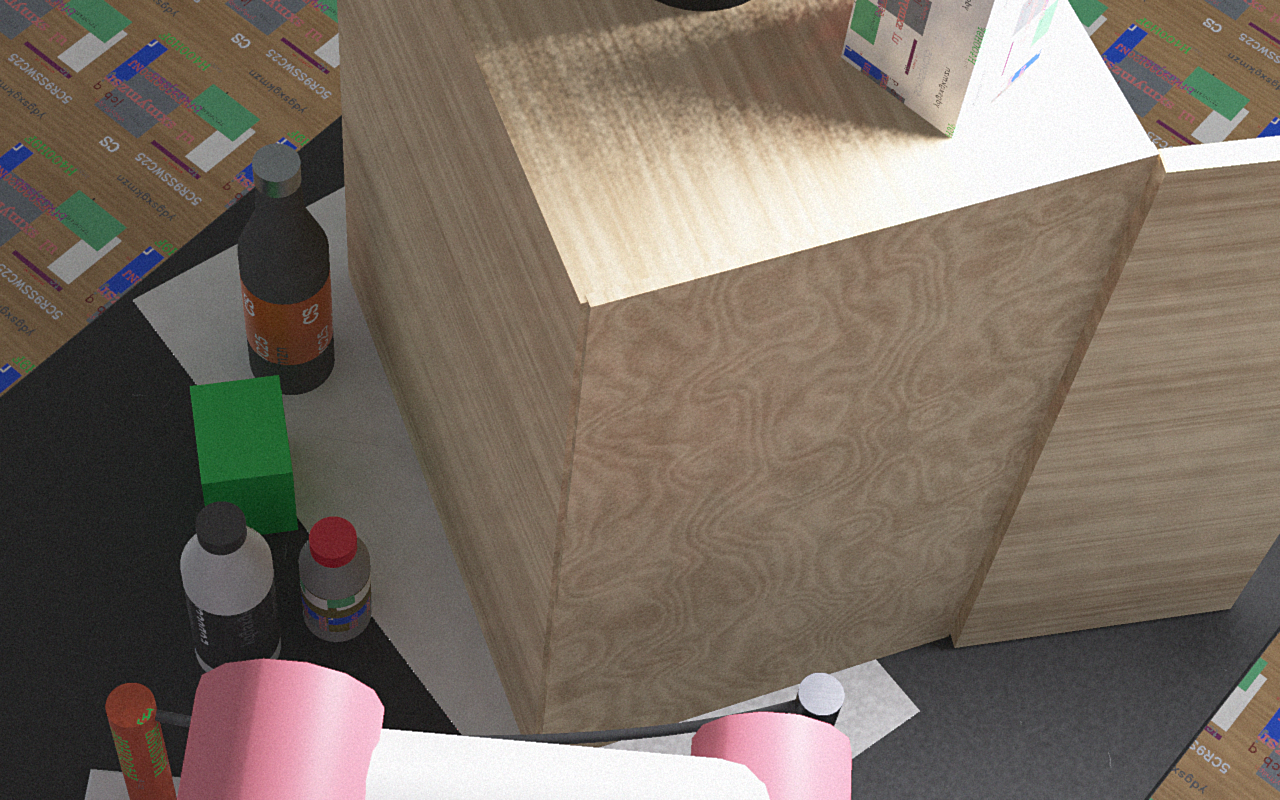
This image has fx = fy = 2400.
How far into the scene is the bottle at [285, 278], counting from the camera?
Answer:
1.56 meters
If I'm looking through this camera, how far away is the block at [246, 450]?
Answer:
1.57 meters
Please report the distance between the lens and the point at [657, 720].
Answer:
1.56 meters
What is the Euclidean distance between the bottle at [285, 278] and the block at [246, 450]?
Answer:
0.12 meters
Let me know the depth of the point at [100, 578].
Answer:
1.60 meters
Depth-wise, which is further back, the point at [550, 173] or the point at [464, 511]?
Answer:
the point at [464, 511]
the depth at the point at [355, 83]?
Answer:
1.50 meters
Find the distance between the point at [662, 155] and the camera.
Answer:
1.14 meters
